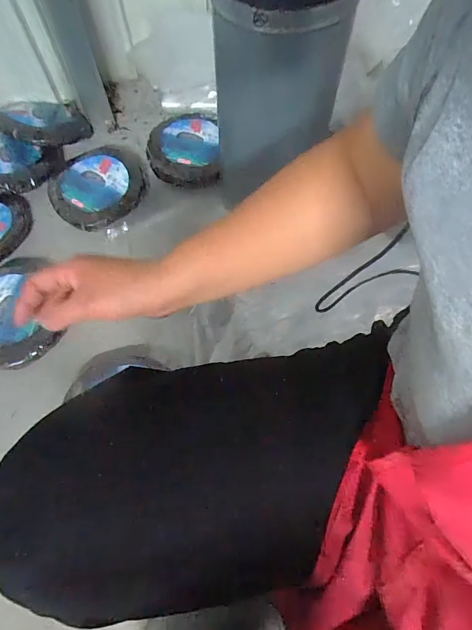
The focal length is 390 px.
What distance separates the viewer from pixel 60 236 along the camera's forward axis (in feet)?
2.990

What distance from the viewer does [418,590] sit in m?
0.270

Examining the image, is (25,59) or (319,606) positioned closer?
(319,606)

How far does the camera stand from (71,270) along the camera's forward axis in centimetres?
37.9

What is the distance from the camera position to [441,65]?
0.194 metres

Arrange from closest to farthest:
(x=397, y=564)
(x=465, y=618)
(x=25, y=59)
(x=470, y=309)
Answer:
(x=470, y=309)
(x=465, y=618)
(x=397, y=564)
(x=25, y=59)

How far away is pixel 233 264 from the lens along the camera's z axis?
0.381 m

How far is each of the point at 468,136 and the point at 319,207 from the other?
18.7 cm

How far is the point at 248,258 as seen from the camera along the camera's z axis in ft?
1.249

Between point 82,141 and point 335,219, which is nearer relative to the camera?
point 335,219

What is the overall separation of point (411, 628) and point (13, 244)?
3.081 feet

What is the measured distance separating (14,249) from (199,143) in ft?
1.624

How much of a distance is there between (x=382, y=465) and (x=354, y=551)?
74 mm

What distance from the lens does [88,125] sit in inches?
39.96

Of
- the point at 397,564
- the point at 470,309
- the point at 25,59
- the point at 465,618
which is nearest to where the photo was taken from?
the point at 470,309

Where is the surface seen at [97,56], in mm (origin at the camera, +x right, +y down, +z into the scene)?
(-367, -686, 1046)

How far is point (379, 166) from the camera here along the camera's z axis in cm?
33.7

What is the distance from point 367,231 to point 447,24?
208 mm

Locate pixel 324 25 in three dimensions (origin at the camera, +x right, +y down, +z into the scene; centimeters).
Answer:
(11.5, -37.6, 51.2)

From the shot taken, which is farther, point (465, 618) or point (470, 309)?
point (465, 618)

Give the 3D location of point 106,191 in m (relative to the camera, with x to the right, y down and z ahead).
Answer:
(-0.296, -0.280, 0.896)

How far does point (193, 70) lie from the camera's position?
44.63 inches

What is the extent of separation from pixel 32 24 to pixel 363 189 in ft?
3.177
